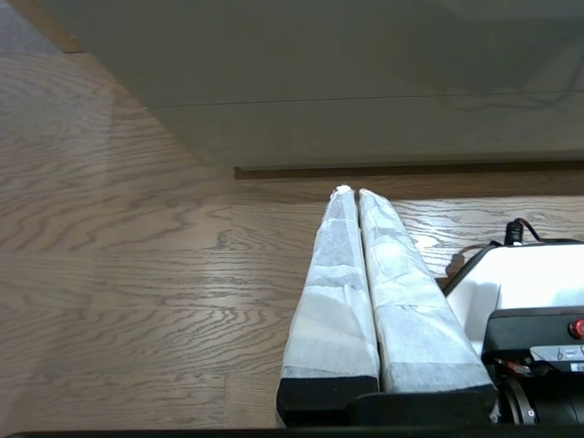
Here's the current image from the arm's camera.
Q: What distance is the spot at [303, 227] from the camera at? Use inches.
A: 34 inches
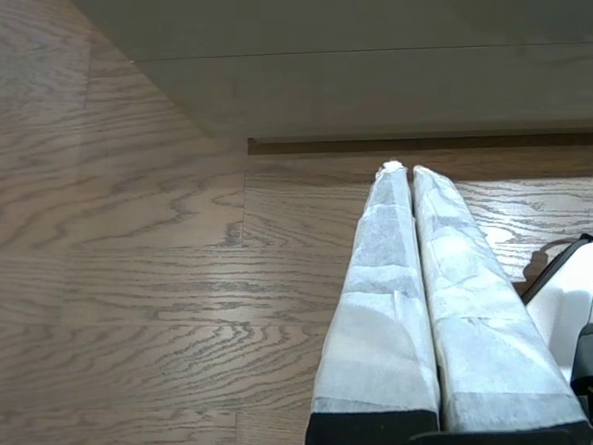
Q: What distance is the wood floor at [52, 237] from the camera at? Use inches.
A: 38 inches
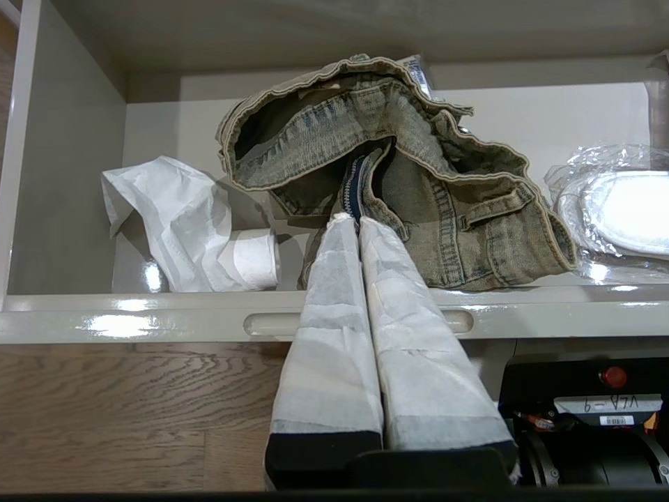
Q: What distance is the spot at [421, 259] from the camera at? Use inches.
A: 12 inches
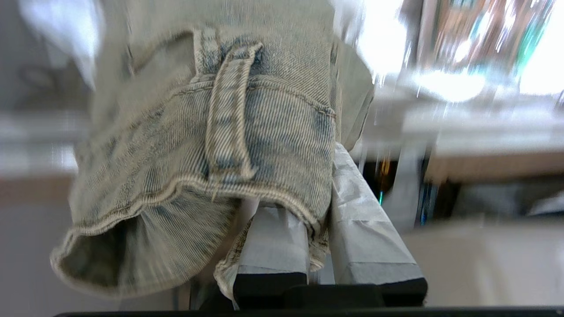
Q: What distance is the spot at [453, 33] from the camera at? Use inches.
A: 19 inches
